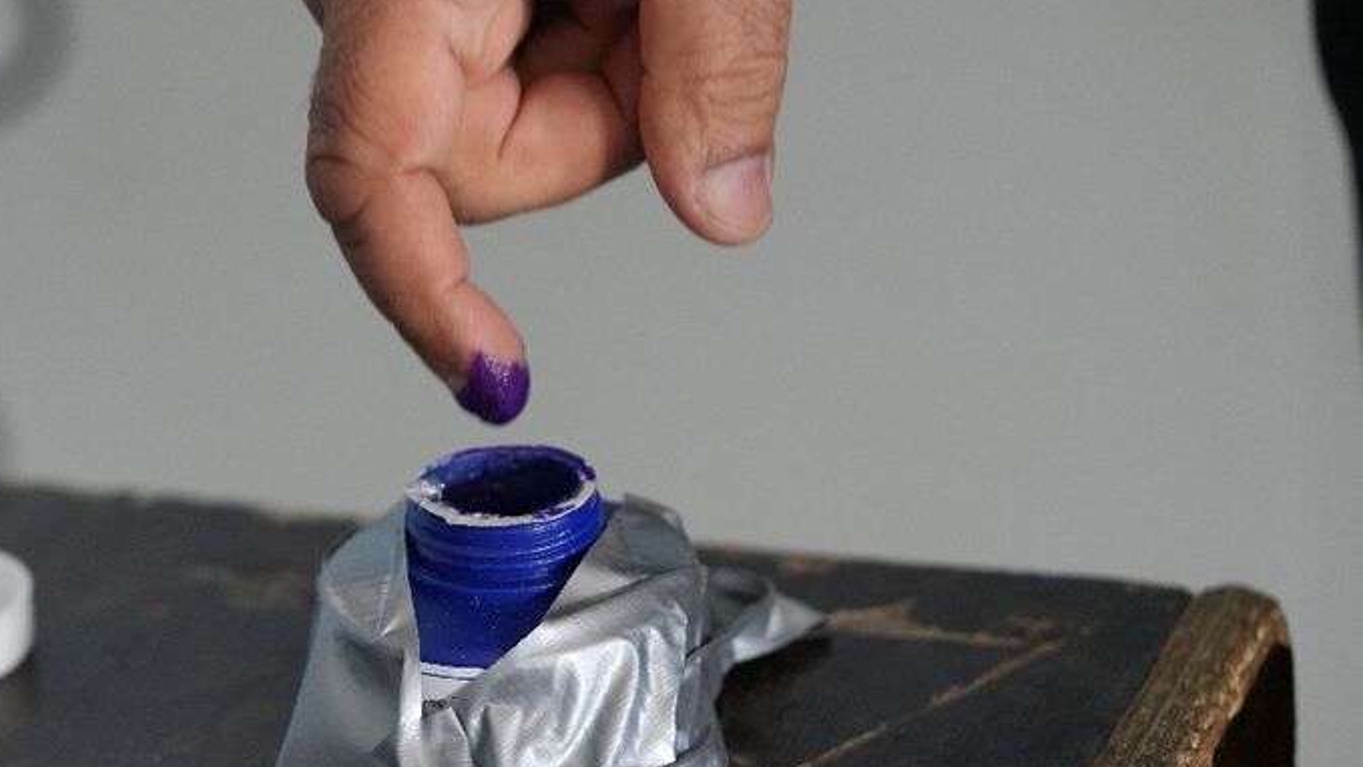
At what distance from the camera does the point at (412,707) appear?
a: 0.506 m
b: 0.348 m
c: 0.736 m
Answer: a: 0.506 m
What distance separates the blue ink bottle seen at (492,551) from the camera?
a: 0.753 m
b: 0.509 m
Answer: b: 0.509 m
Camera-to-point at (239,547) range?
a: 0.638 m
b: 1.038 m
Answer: a: 0.638 m
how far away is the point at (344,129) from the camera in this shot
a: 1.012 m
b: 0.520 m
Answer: b: 0.520 m
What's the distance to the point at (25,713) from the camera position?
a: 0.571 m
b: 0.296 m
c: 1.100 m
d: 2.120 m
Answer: a: 0.571 m
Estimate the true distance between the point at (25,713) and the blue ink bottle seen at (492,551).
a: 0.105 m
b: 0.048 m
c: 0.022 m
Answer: a: 0.105 m
